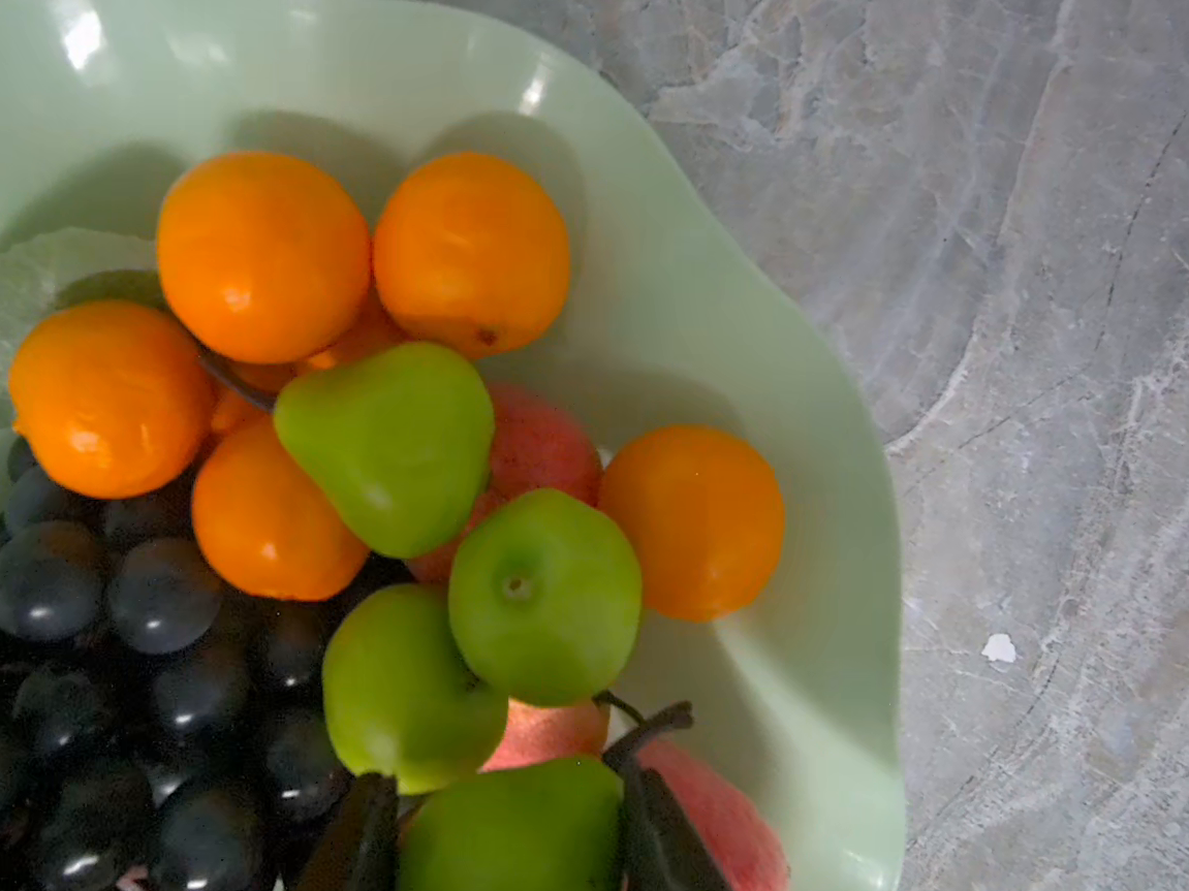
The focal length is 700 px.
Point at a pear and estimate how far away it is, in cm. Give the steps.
Position in the image: (382, 425)
Edge pixels: (365, 358), (425, 551)
Size in the image = √((425 − 365)² + (551 − 358)²) = 202 px
Actual size ≈ 2.9 cm
Depth = focal length × actual size ÷ size in the image = 700 × 2.9 ÷ 202 = 10.0 cm
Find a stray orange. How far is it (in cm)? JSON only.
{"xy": [106, 378], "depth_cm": 11.2}
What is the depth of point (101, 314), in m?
0.116
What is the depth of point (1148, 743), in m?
0.182
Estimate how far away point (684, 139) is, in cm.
17.3
